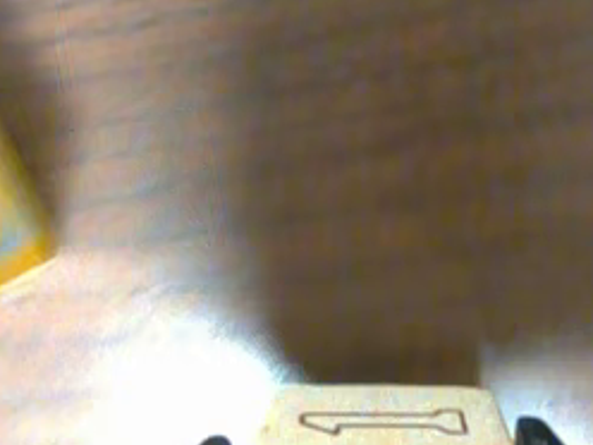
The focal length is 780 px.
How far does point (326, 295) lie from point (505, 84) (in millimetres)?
39

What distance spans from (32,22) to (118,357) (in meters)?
0.050

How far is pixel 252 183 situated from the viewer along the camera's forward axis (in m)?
0.111

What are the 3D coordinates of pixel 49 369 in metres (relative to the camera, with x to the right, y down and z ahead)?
(-0.038, 0.022, 0.122)

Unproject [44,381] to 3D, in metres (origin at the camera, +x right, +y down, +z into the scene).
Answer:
(-0.038, 0.024, 0.122)

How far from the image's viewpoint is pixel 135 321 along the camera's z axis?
4.64 inches

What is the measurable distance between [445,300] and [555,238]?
18mm

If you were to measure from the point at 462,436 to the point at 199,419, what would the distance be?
0.047m

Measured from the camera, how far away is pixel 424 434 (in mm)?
88

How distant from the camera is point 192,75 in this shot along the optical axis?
0.110 m

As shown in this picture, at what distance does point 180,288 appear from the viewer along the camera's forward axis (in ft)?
0.380

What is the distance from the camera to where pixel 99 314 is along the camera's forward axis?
119 millimetres

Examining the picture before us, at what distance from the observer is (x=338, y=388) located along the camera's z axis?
10.3 centimetres

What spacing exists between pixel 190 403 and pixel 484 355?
0.146ft

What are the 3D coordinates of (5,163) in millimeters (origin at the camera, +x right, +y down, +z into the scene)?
(-42, -8, 115)

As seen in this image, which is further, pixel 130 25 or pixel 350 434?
pixel 130 25

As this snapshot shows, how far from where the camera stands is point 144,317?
0.386 ft

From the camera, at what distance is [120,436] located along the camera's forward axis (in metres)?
0.122

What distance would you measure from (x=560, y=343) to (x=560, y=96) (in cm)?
3.5

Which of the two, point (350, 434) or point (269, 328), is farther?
point (269, 328)
